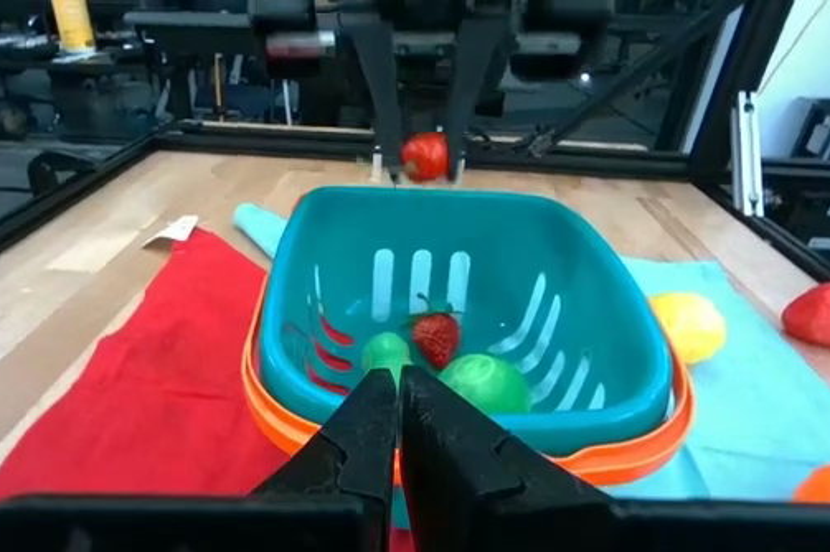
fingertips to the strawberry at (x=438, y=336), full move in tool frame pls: Right: 44 mm, down: 77 mm, forward: 207 mm
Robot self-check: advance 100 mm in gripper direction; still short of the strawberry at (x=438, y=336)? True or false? True
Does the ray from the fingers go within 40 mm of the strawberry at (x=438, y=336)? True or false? False
